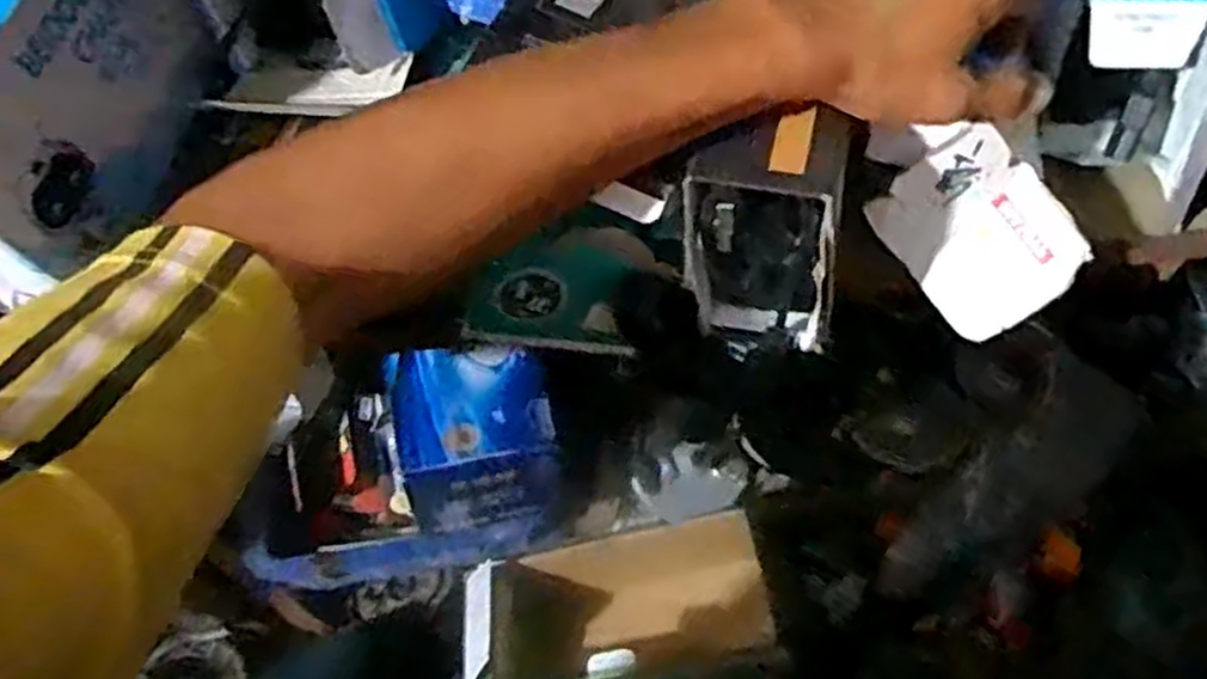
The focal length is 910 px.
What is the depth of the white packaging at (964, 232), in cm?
50.0
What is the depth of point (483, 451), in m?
0.680
